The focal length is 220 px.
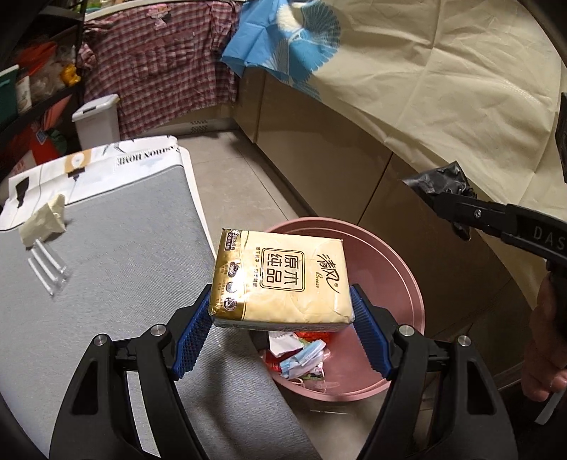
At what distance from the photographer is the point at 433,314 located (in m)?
0.314

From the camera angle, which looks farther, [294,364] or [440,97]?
[294,364]

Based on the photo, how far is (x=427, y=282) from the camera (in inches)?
12.76

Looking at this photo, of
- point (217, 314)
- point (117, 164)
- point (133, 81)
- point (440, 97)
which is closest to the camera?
point (217, 314)

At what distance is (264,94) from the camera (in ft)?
2.287

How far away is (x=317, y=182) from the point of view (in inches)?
22.29

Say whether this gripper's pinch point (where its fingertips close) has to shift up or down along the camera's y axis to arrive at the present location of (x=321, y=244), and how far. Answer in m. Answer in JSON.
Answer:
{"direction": "up", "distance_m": 0.027}

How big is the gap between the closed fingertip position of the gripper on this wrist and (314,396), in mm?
119

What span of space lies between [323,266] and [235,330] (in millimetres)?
86

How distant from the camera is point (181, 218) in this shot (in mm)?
216

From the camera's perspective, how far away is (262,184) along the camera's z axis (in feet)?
2.748

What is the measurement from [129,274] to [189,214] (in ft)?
0.298

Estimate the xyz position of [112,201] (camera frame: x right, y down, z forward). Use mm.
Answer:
(-227, -38, 223)

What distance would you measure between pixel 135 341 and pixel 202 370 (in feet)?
0.257

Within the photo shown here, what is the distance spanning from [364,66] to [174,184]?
1.150ft

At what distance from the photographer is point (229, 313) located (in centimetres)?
9.2

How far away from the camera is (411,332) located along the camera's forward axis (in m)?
0.070

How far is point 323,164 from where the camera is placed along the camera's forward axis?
52.7cm

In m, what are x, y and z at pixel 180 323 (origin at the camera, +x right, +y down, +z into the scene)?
(-0.043, 0.039, 0.077)

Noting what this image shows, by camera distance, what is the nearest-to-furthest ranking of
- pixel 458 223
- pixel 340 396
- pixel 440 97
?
pixel 458 223
pixel 340 396
pixel 440 97

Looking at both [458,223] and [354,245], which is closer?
[458,223]

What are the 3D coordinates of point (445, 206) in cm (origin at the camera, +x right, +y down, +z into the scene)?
(11.0, -1.6, 11.8)

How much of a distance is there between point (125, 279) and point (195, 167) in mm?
800

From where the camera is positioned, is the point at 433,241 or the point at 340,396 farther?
the point at 433,241

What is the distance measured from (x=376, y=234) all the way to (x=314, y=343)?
0.248 meters

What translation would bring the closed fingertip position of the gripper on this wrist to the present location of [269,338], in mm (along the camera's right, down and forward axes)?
(-25, 154, 218)

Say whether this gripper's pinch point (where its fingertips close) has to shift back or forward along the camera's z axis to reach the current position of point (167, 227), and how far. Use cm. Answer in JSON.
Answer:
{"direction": "forward", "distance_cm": 7.5}
